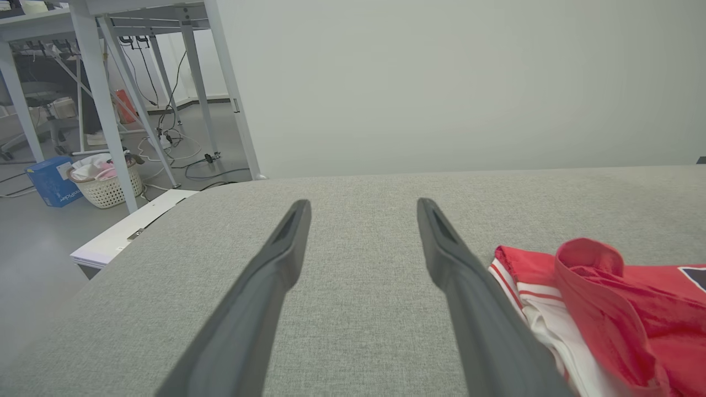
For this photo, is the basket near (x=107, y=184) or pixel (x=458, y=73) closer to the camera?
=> Pixel (x=458, y=73)
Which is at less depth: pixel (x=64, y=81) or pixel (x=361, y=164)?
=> Pixel (x=361, y=164)
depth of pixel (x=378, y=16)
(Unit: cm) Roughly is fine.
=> 54 cm
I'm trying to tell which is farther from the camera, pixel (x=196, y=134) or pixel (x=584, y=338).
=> Pixel (x=196, y=134)
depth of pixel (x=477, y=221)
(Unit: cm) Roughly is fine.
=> 33 cm
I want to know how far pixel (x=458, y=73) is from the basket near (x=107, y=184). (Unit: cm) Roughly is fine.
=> 144 cm
